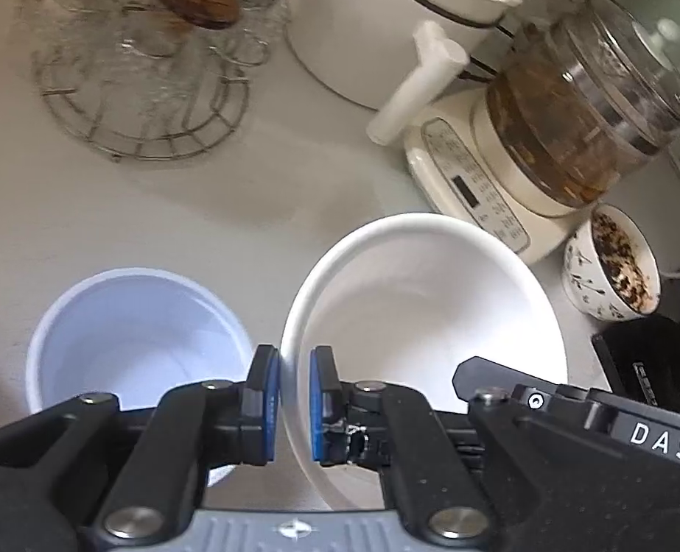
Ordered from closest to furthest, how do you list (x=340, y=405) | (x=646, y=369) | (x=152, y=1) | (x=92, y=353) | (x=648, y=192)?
1. (x=340, y=405)
2. (x=152, y=1)
3. (x=92, y=353)
4. (x=646, y=369)
5. (x=648, y=192)

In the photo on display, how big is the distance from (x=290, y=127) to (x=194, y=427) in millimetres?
386

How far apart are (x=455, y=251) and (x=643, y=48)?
0.331m

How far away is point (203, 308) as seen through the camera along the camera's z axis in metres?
0.295

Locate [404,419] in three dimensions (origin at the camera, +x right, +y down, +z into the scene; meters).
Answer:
(0.012, 0.026, 0.096)

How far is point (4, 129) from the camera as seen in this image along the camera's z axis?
0.318 metres

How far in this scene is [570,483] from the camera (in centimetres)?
6.8

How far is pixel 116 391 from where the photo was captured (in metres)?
0.297

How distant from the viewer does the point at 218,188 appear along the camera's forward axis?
15.24 inches

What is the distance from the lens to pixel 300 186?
0.425 m

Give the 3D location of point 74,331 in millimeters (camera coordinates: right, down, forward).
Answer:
(-138, 31, 266)

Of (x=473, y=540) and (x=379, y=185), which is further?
(x=379, y=185)

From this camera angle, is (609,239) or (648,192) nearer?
(609,239)

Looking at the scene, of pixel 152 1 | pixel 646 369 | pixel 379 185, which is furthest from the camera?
pixel 646 369

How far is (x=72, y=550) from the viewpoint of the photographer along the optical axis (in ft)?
0.171

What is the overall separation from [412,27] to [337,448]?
0.376m

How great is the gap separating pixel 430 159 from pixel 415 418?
38.8cm

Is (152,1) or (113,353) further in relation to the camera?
(113,353)

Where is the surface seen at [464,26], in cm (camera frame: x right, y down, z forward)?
(10.3, -19.8, 40.5)

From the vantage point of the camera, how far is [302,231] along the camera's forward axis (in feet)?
1.342

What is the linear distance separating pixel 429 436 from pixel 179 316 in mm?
238

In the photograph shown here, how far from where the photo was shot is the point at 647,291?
52.8cm

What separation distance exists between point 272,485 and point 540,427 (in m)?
0.260
